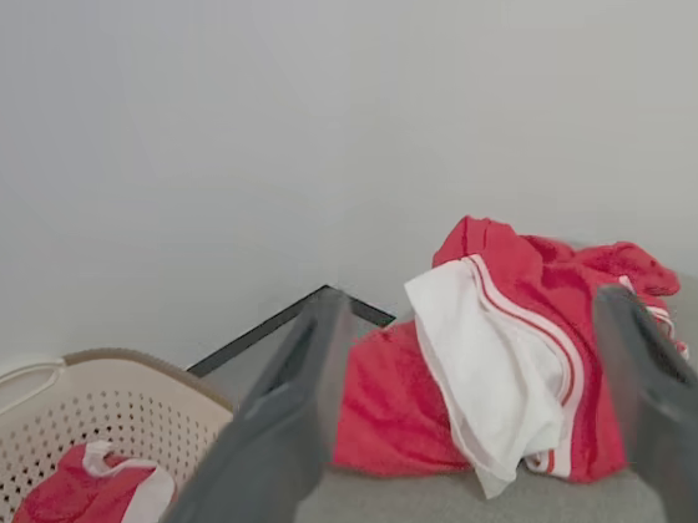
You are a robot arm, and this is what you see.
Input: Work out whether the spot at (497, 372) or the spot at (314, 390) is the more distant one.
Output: the spot at (497, 372)
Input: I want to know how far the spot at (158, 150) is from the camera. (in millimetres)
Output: about 728 mm
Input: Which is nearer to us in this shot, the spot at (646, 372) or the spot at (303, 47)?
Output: the spot at (646, 372)
